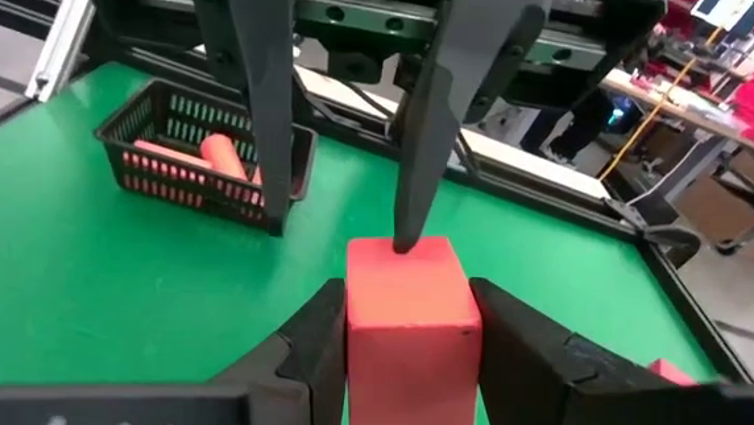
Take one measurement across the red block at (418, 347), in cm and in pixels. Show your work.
Physical span ≈ 2.7 cm
Endpoints: (348, 347), (480, 347)
Span in pixels = 480 − 348 = 132 px
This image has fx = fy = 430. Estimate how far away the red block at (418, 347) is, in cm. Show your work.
Depth = focal length × physical span ÷ span in pixels = 430 × 2.7 ÷ 132 = 8.8 cm
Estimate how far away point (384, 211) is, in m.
0.438
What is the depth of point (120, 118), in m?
0.317
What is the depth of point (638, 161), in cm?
325.7
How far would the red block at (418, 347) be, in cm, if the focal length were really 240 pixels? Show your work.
Depth = focal length × physical span ÷ span in pixels = 240 × 2.7 ÷ 132 = 4.9 cm
